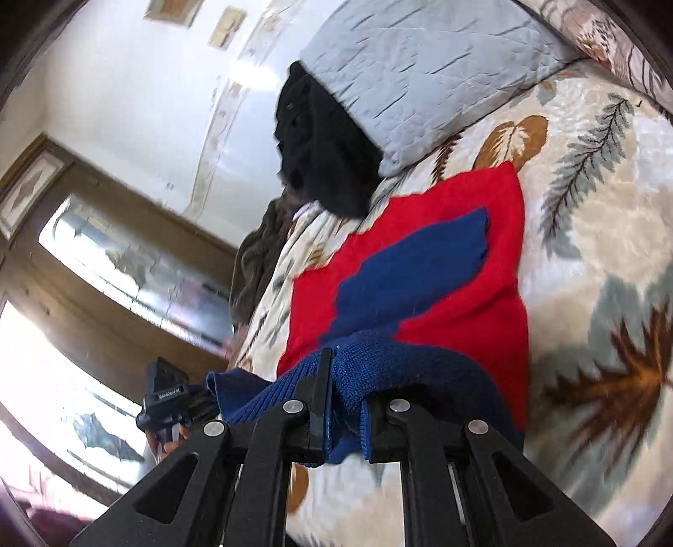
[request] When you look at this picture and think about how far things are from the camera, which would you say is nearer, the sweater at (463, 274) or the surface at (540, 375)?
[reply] the surface at (540, 375)
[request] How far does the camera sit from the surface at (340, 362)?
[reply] 101 mm
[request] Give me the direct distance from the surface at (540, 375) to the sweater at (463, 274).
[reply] 104 mm
